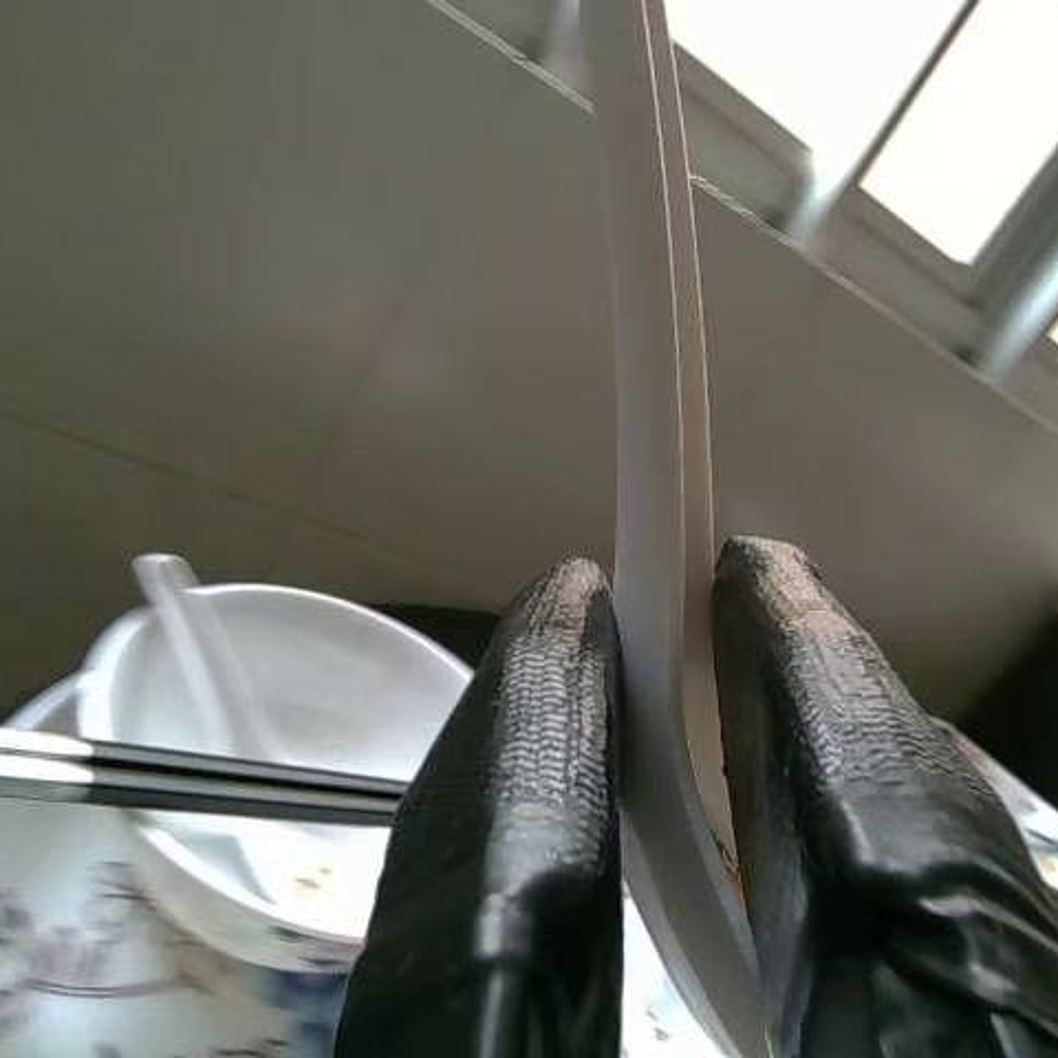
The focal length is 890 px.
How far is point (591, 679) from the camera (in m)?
0.071
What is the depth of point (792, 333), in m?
0.475
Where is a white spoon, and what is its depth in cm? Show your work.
Position in the image: (655, 331)
Opposite edges: (615, 534), (716, 525)
Size in pixels = sqrt((716 - 615)^2 + (534 - 525)^2) = 101 px
Real size ≈ 1.0 cm
Distance = focal length * real size / size in pixels = 890 * 1.0 / 101 = 8.8 cm
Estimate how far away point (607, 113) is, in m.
0.092
